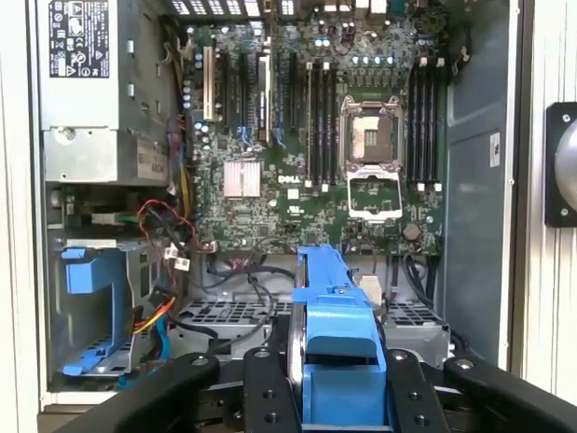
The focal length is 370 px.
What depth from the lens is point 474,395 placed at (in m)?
0.102

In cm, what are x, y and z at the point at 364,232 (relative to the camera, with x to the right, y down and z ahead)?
(9.4, 2.0, 46.1)

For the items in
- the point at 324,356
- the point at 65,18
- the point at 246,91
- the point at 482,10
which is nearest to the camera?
the point at 324,356

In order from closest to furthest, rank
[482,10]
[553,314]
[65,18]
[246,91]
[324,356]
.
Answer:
[324,356]
[65,18]
[482,10]
[246,91]
[553,314]

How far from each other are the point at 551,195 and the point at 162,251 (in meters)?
0.494

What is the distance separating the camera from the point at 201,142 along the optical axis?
0.458m

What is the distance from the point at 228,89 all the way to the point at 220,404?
1.353 feet

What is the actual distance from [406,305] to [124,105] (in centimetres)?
38.4

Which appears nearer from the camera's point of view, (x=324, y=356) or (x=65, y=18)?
(x=324, y=356)

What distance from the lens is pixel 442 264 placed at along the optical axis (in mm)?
463

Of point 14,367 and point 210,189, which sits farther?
point 14,367

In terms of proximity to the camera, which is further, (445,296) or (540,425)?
(445,296)

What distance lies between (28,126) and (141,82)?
10.4 centimetres

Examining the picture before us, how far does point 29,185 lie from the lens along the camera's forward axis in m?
0.313

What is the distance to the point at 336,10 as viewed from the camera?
43.9cm

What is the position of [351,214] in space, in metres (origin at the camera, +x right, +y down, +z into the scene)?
(0.079, -0.003, 0.458)

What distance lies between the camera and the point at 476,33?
1.257ft

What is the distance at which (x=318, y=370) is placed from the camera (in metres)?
0.099

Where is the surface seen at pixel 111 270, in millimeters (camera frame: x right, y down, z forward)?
(-171, 52, 356)

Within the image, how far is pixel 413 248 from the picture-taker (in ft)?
1.523

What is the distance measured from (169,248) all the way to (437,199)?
0.329 m

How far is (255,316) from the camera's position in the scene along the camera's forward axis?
1.350 ft

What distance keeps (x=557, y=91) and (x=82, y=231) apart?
585mm
